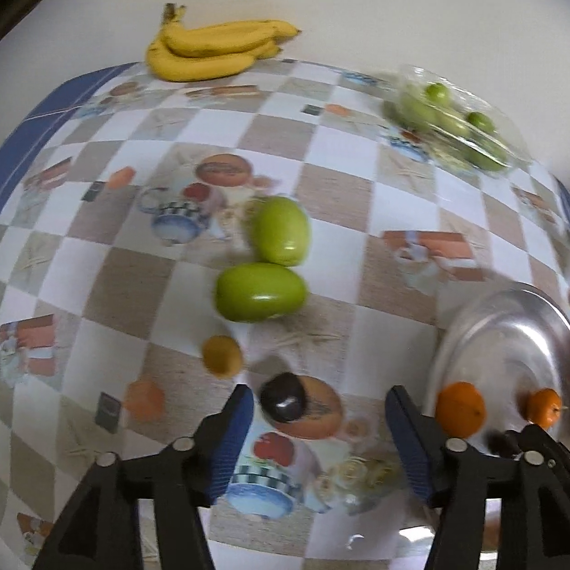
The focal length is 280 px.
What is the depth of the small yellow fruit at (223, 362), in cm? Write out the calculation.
True size ≈ 2.6 cm
Edges: (223, 335), (223, 379)
Size in the image = 379 − 335 = 44 px
Distance = focal length × true size ÷ size in the image = 280 × 2.6 ÷ 44 = 16.5 cm
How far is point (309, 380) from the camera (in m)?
0.177
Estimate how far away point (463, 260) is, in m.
0.227
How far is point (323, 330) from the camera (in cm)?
18.8
